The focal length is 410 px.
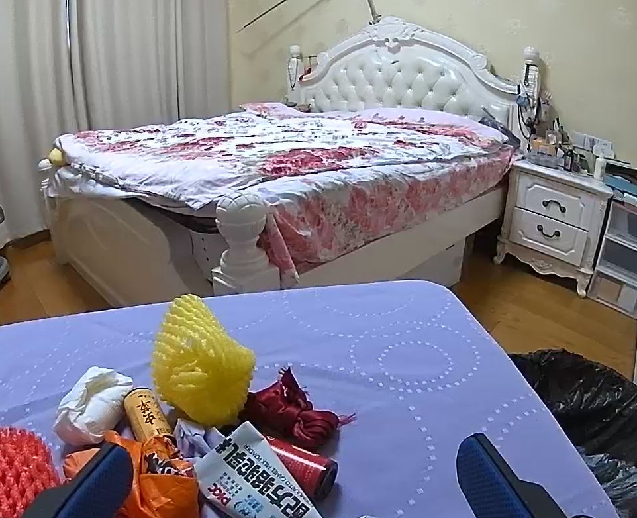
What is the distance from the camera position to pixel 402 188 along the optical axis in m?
1.165

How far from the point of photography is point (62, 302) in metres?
1.671

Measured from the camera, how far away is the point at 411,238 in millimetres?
1302

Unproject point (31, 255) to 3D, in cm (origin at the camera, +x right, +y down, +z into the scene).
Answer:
(-191.5, -10.7, 225.1)

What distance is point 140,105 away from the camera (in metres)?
2.745

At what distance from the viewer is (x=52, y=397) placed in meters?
0.256

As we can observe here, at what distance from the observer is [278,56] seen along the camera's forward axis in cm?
318.2

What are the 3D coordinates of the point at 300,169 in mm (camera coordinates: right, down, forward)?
(-41, -222, 988)

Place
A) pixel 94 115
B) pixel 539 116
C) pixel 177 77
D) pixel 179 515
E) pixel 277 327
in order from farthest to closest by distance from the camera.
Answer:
pixel 177 77, pixel 94 115, pixel 539 116, pixel 277 327, pixel 179 515

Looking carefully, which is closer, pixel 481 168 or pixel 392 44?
pixel 481 168

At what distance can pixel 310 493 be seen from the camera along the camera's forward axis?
0.181m

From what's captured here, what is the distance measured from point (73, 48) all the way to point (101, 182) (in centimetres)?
193.4

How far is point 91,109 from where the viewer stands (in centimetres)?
246.1

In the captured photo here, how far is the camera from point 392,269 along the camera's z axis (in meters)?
1.267

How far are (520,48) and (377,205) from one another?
1.769 metres

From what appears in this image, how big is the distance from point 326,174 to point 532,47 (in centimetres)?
187.3

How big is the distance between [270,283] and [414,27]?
2.283m

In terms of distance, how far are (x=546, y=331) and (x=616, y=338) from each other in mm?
388

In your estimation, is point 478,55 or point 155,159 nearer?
point 155,159

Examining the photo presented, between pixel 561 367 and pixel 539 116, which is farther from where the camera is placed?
pixel 539 116

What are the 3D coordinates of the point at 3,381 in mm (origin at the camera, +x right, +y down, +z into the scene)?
(-278, 96, 268)

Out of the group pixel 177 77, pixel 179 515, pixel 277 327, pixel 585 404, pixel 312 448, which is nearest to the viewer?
pixel 179 515

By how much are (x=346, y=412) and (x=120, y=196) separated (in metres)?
0.982
